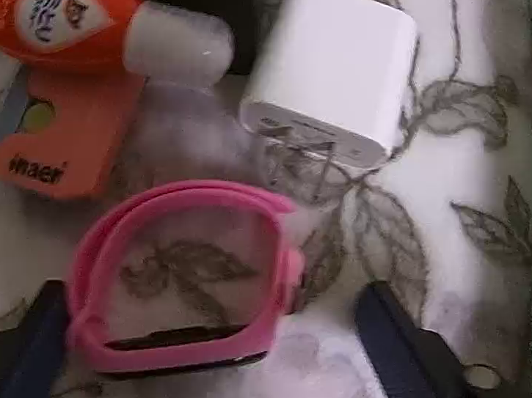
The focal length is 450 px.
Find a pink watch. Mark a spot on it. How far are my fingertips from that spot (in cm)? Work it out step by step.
Where the fingertips would meet: pixel (215, 292), depth ≈ 12.9 cm
Pink watch: pixel (191, 348), depth ≈ 10.6 cm
Ahead = object depth − fingertip depth = 10.6 − 12.9 = -2.3 cm
Right of the fingertips ≈ -0.6 cm
Down from the fingertips ≈ 0.8 cm
Distance = √(ahead² + right² + down²) = √((-2.3)² + (-0.6)² + 0.8²) = 2.5 cm
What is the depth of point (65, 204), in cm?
13.2
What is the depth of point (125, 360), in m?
0.105
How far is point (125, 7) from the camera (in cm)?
10.4
